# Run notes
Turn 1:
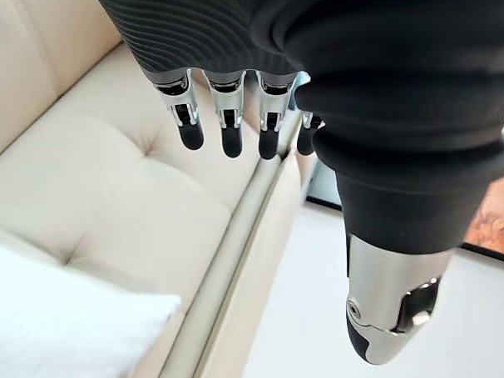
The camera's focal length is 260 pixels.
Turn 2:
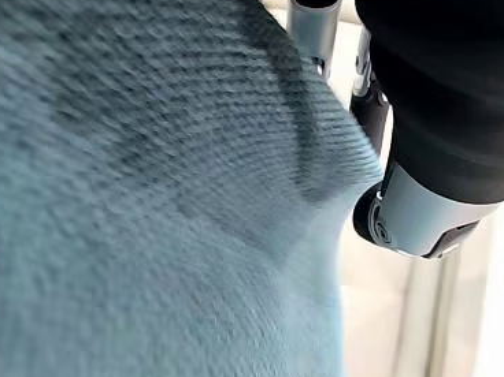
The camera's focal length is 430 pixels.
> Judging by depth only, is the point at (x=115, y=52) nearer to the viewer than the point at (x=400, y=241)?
Yes
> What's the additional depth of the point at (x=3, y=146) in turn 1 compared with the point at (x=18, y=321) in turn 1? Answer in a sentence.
Along the optical axis, the point at (x=3, y=146) in turn 1 lies beyond the point at (x=18, y=321) in turn 1 by 8.1 inches.
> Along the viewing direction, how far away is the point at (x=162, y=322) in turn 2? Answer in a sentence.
The depth of the point at (x=162, y=322) in turn 2 is 3.1 inches.
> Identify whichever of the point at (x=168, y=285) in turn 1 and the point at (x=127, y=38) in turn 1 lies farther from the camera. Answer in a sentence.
Between the point at (x=168, y=285) in turn 1 and the point at (x=127, y=38) in turn 1, the more distant from the lens is the point at (x=168, y=285) in turn 1.
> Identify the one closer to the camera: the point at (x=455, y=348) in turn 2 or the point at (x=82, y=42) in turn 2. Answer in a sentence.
Between the point at (x=455, y=348) in turn 2 and the point at (x=82, y=42) in turn 2, the lens is nearest to the point at (x=82, y=42) in turn 2.
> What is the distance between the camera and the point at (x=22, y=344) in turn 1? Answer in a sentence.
Measured from the camera, the point at (x=22, y=344) in turn 1 is 7.9 inches away.
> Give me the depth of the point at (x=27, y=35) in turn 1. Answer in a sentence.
Along the camera's viewing axis, the point at (x=27, y=35) in turn 1 is 15.6 inches out.
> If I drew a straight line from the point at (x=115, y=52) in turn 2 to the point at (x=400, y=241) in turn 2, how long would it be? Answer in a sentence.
The Euclidean distance from the point at (x=115, y=52) in turn 2 to the point at (x=400, y=241) in turn 2 measures 2.6 inches.
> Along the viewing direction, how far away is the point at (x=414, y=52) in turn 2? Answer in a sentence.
The camera is separated from the point at (x=414, y=52) in turn 2 by 2.3 inches.
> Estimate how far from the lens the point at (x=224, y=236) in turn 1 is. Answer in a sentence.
Relative to the camera, the point at (x=224, y=236) in turn 1 sits at a depth of 20.6 inches.
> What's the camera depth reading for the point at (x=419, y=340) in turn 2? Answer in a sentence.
The point at (x=419, y=340) in turn 2 is at a depth of 24.9 inches.
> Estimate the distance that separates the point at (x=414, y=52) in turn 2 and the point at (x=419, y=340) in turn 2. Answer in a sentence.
distance from the point at (x=414, y=52) in turn 2 to the point at (x=419, y=340) in turn 2 is roughly 26.3 inches
